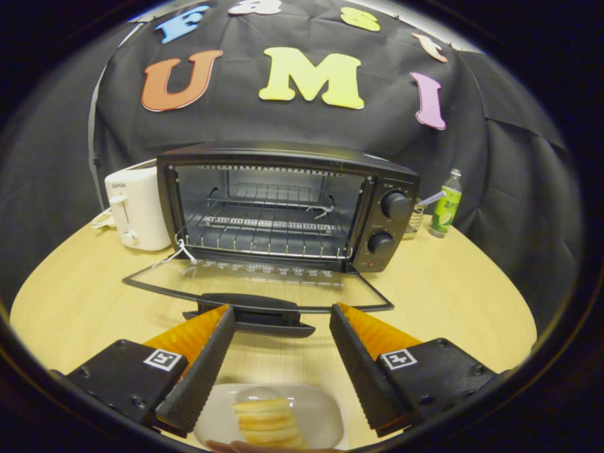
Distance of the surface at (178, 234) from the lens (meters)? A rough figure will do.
The camera is 0.24 m from the surface at (178, 234).
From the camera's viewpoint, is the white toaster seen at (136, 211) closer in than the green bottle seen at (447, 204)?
yes
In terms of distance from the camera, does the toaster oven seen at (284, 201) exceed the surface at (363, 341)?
yes
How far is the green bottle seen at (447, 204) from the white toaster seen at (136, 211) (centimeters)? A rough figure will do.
Around 65 cm.
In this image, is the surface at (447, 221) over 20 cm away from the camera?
yes
